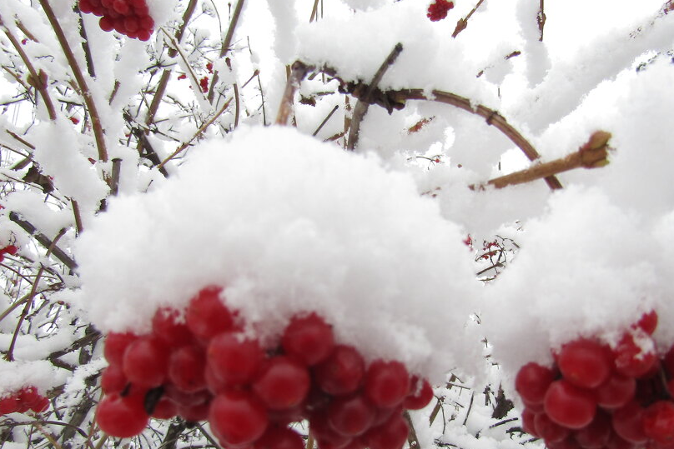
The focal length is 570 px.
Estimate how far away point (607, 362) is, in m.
0.10
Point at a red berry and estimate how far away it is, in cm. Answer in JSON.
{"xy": [238, 418], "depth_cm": 8.9}
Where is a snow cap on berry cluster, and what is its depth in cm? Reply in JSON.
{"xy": [287, 248], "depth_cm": 8.9}
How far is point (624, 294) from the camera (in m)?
0.10
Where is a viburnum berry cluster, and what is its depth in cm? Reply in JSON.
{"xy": [257, 385], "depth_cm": 9.0}
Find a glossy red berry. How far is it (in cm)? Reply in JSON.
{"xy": [585, 363], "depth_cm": 10.1}
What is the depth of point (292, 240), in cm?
8.9
